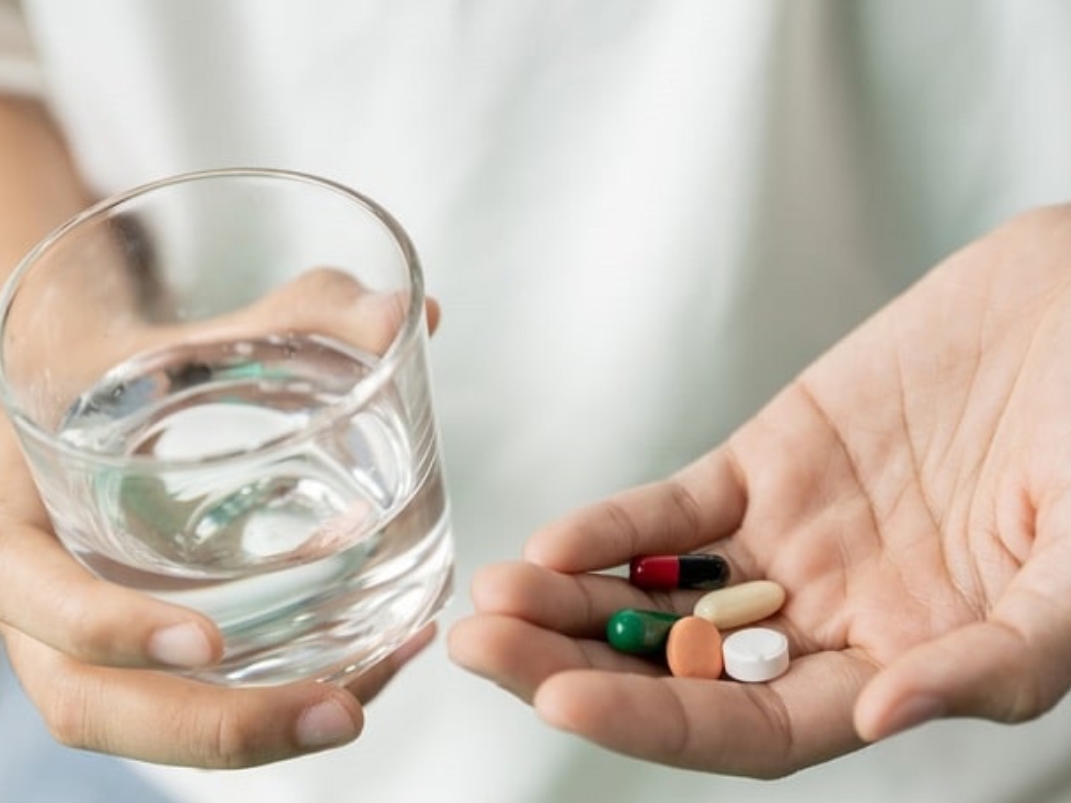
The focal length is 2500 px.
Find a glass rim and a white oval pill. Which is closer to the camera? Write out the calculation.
Glass rim: at (228, 456), depth ≈ 40.4 cm
White oval pill: at (740, 604), depth ≈ 45.4 cm
Comparison: 40.4 < 45.4
Answer: glass rim
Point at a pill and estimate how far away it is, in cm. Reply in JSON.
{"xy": [678, 572], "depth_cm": 46.1}
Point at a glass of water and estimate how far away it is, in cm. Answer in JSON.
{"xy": [239, 413], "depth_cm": 48.7}
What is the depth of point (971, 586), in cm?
44.7
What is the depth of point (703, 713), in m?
0.412
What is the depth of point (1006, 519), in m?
0.442
